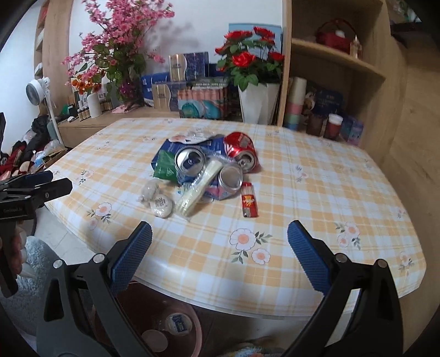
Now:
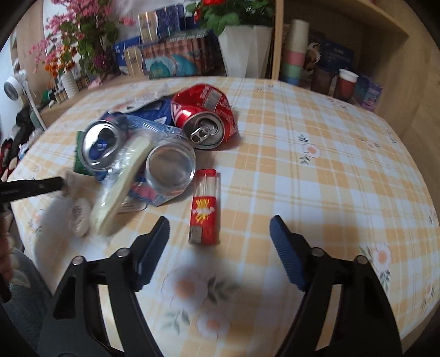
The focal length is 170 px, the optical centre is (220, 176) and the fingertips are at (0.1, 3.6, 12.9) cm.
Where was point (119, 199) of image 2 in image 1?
[200, 194]
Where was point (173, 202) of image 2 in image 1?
[230, 198]
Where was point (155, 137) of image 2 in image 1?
[223, 162]
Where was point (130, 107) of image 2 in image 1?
[188, 140]
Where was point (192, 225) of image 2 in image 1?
[244, 207]
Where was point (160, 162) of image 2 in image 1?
[228, 174]
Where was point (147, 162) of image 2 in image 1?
[220, 174]
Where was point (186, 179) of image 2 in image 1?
[239, 185]
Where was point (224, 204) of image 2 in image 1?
[257, 199]
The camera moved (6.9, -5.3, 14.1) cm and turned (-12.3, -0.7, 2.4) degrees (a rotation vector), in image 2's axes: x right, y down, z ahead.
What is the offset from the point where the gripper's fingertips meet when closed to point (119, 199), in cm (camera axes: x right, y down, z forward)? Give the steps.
In image 1: (200, 194)
Lens distortion: too large to triangulate
Estimated depth ≈ 14.2 cm
Right of the camera ≈ -9.8 cm
Down from the camera ≈ 2.3 cm
Offset = (right, down, depth) - fingertips = (-9.8, 2.3, 14.2) - (0.1, 3.6, 12.9) = (-9.9, -1.3, 1.3) cm
Between the fingers? no
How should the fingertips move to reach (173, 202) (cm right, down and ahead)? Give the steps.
In image 1: (230, 198)
Lens distortion: small
Without the rotation = (230, 198) rotated by (12.3, 0.7, -2.4) degrees = (232, 161)
Shift in x = 232 - 173 = 59 px
Pixels from centre = 232 - 220 = 12 px
Depth = (focal length · move right - pixels from centre · move ahead) / shift = (170 · 6.9 - 12 · 14.1) / 59 = (1173 - 169.2) / 59 = 1003.8 / 59 = 17.0 cm
Right of the camera ≈ -4.9 cm
Down from the camera ≈ 2.8 cm
Offset = (right, down, depth) - fingertips = (-4.9, 2.8, 17.0) - (0.1, 3.6, 12.9) = (-5.0, -0.8, 4.1) cm
Between the fingers? no
